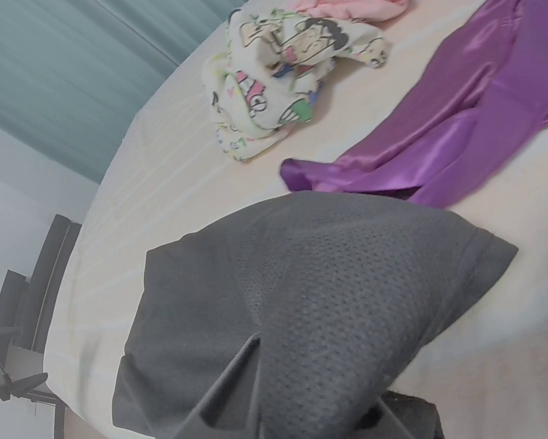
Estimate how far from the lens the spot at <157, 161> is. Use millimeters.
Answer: 516 mm
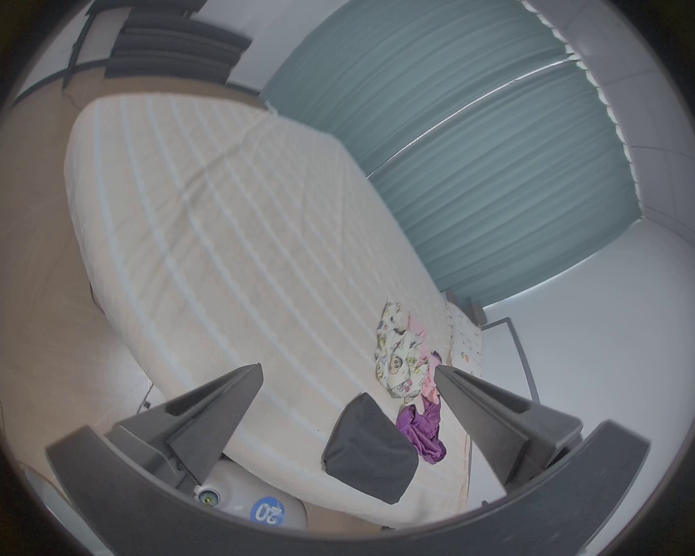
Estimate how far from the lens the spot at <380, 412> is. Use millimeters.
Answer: 392 mm
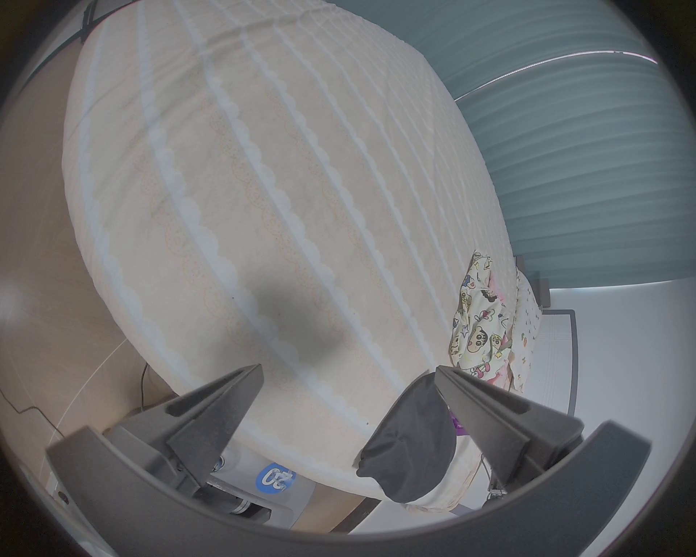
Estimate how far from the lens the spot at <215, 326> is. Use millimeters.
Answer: 125 mm
